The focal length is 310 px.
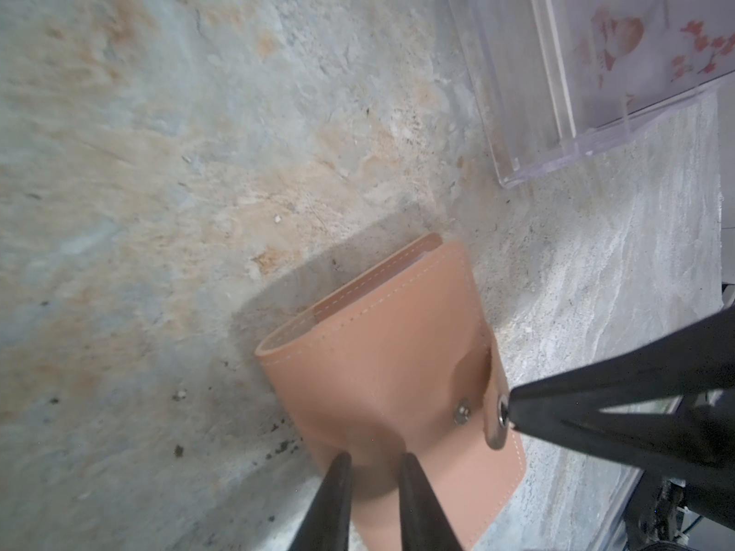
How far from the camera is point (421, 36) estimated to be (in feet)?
0.386

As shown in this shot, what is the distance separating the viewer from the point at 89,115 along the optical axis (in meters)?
0.071

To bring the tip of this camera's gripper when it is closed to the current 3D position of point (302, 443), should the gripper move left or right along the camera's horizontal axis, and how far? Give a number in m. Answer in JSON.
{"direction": "left", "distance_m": 0.023}

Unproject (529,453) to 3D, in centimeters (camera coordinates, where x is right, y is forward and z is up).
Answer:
(9.1, 16.6, -9.4)

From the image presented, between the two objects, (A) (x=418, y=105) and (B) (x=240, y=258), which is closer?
(B) (x=240, y=258)

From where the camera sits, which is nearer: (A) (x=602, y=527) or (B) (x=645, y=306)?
(A) (x=602, y=527)

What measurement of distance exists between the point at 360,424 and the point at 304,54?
0.106 m

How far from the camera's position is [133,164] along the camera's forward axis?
0.244ft

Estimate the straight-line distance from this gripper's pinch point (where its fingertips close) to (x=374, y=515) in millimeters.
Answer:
16

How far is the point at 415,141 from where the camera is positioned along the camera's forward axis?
0.385 feet

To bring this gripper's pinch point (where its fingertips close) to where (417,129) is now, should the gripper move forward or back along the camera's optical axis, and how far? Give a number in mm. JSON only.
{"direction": "forward", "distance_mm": 25}

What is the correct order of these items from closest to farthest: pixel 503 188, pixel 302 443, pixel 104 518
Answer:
pixel 104 518, pixel 302 443, pixel 503 188

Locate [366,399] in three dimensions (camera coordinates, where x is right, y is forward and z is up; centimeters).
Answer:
(0.0, 9.3, -3.6)

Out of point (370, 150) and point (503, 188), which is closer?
point (370, 150)

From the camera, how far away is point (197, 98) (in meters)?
0.081

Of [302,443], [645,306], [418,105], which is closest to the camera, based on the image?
[302,443]

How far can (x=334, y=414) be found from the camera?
0.297 feet

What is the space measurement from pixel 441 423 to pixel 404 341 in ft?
0.108

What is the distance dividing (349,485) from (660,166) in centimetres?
34.7

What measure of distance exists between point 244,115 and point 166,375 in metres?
0.067

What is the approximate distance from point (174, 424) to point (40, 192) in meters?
0.056

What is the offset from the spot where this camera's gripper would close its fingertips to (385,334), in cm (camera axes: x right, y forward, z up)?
(0.2, 0.2, 3.7)

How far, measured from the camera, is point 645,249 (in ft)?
0.819

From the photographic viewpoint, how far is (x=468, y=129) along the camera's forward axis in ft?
0.434

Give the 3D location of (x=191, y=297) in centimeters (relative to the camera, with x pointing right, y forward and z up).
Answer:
(-4.5, 8.0, -0.6)

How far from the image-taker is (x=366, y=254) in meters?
0.107

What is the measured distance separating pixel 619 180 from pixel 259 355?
265 millimetres
